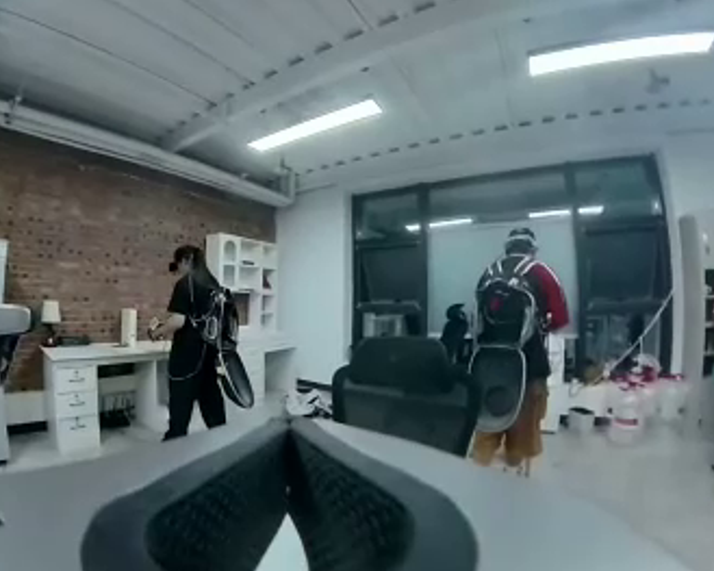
The surface at (448,209) or the surface at (94,11), farther from camera?

The surface at (448,209) is more distant.

The surface at (120,305) or the surface at (150,53), farther from camera?

The surface at (120,305) is more distant.

The surface at (100,179) or the surface at (172,166), farther from camera?

The surface at (172,166) is more distant.

What depth would a depth sensor at the camera report for the surface at (339,235) (centimeters)?

Estimated at 419 cm.

Distance from the surface at (339,235) to the surface at (100,179) (centimeters)?

roughly 284 cm

